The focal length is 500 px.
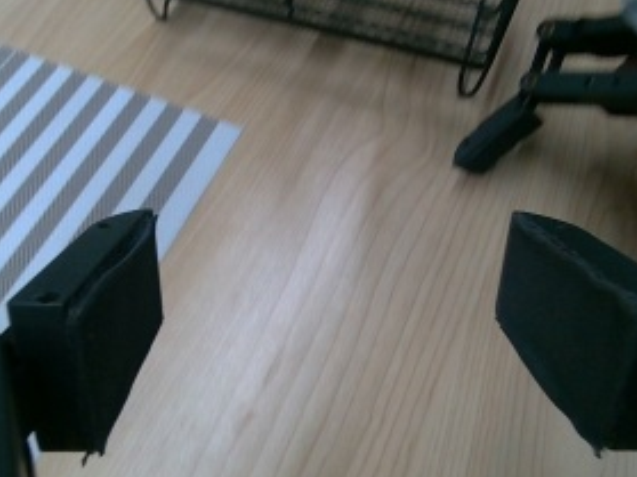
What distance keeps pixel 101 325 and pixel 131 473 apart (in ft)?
0.483

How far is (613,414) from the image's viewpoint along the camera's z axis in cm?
7.7

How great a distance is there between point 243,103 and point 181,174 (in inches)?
2.17

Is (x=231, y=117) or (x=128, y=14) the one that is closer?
(x=231, y=117)

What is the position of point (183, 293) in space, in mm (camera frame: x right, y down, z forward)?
(-63, 25, 227)

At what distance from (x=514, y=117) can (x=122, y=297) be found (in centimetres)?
19.8

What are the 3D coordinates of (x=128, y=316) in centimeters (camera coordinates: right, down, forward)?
(-3.4, 1.4, 8.8)

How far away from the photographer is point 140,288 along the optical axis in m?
0.094

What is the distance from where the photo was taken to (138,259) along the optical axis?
0.304 ft

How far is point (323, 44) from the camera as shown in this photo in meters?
0.297

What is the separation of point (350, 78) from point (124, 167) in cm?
13.4

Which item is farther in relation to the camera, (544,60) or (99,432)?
(544,60)

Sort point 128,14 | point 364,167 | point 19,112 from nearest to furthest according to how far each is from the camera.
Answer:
1. point 364,167
2. point 19,112
3. point 128,14

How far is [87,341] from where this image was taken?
2.86 inches

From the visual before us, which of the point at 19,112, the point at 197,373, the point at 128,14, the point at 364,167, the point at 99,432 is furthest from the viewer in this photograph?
the point at 128,14

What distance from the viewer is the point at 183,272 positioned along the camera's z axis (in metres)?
0.232

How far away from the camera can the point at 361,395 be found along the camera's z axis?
20.5 centimetres

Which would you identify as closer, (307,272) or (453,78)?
(307,272)

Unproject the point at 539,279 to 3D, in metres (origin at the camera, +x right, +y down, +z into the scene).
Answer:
(0.042, 0.008, 0.095)

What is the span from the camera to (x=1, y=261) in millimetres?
236

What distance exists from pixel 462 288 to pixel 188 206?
0.451 ft

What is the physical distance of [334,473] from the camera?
0.192 metres

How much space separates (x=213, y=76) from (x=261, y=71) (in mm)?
28
